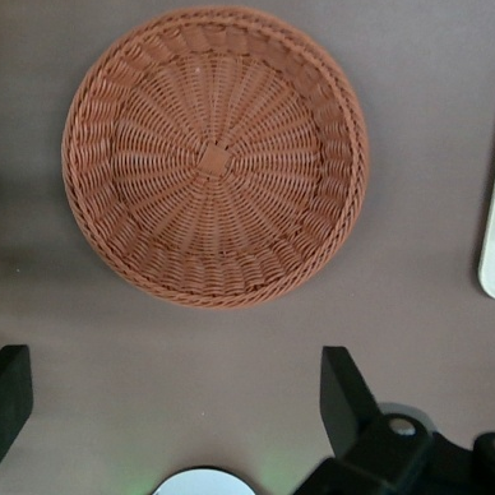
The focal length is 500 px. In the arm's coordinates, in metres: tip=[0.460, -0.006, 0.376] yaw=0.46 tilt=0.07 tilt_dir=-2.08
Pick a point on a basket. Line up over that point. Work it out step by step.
Basket: pixel (213, 155)
Going straight down, the gripper lands at: (223, 173)
Offset right in the image ≈ -0.010 m
Offset up in the image ≈ 0.020 m
Image right, in the arm's axes = (cos(yaw), sin(yaw)) = (cos(0.46), sin(0.46)) = (0.896, 0.444)
Image up, in the arm's axes = (-sin(yaw), cos(yaw)) = (-0.444, 0.896)
Move = offset right × image right + offset up × image up = -0.010 × (0.896, 0.444) + 0.020 × (-0.444, 0.896) = (-0.018, 0.013) m
Goal = tip + move = (0.460, -0.006) + (-0.018, 0.013) = (0.442, 0.007) m
Length of the move = √((-0.018)² + 0.013²) = 0.022 m
Lined up already (within 0.02 m)? 0.022 ≥ 0.02, so no
